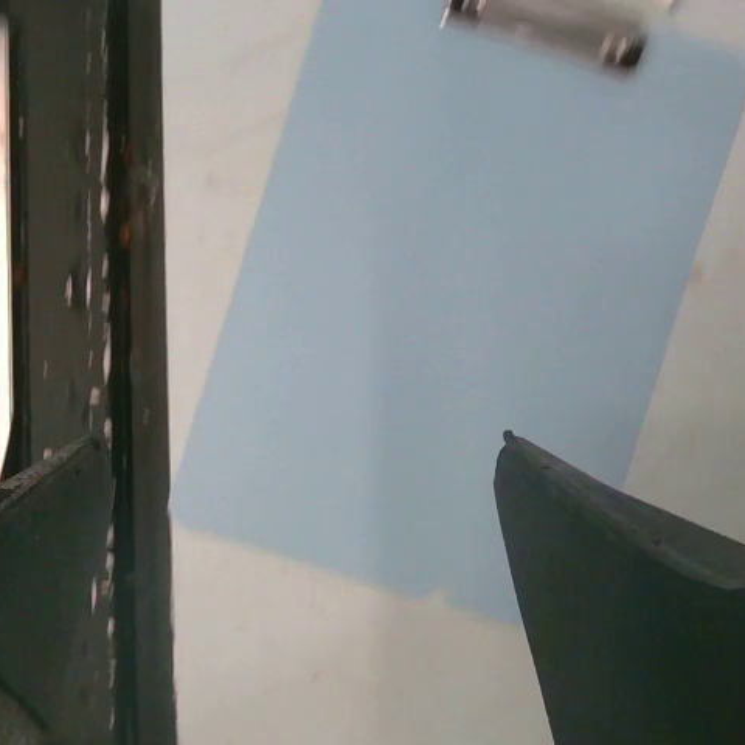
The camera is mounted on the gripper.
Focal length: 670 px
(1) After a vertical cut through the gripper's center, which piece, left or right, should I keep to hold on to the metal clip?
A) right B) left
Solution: A) right
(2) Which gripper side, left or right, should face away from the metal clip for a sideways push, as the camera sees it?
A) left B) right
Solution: A) left
